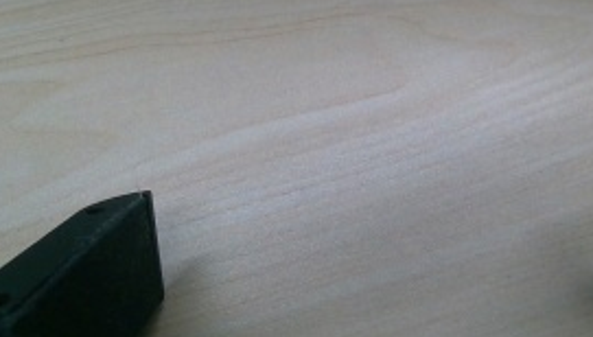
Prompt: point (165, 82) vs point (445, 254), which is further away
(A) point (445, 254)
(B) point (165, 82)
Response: (B)

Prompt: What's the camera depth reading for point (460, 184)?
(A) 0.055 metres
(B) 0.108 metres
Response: (B)

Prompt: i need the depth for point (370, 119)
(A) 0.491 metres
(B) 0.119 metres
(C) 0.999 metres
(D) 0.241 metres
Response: (B)

